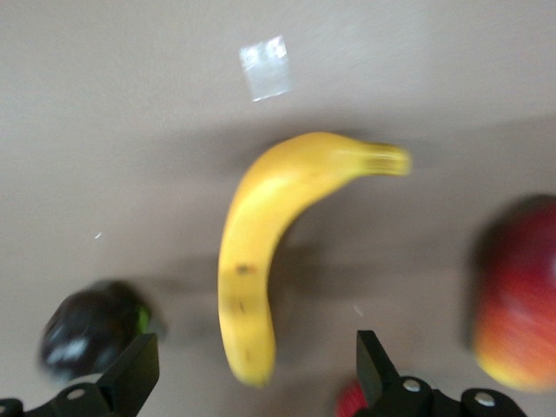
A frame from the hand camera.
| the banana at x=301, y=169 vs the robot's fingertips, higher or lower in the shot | higher |
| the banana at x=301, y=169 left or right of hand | right |
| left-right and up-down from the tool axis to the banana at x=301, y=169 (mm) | right: 21, then up: 83 |
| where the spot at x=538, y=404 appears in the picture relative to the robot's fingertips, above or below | below |
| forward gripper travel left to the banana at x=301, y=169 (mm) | 20 |
